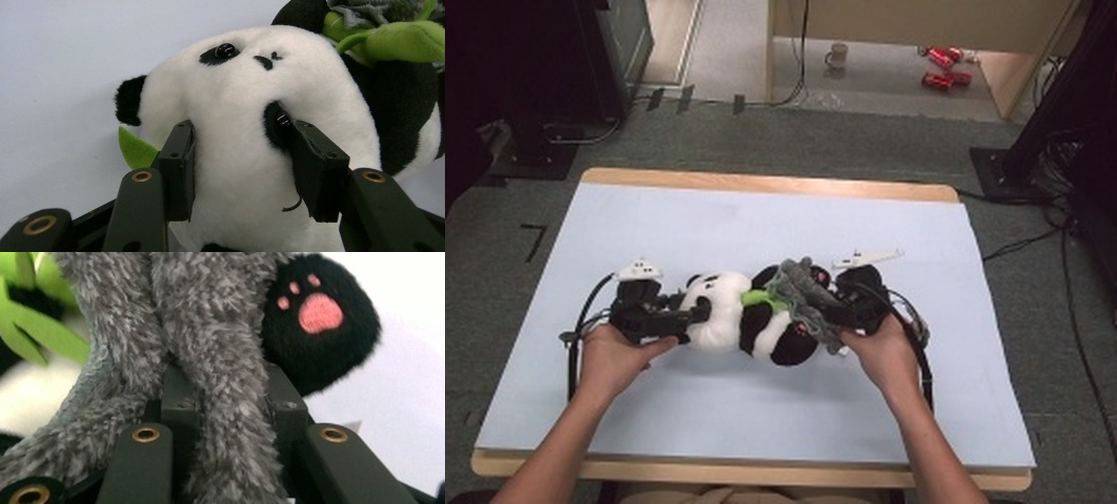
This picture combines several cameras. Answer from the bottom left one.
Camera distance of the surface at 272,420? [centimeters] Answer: 7.9 cm
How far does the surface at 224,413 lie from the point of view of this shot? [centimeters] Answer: 7.7 cm
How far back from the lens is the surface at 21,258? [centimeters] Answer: 11.1 cm
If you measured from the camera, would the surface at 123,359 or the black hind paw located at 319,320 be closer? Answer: the surface at 123,359
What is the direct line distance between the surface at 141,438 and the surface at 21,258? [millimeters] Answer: 88 mm
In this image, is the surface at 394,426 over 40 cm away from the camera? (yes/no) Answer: no
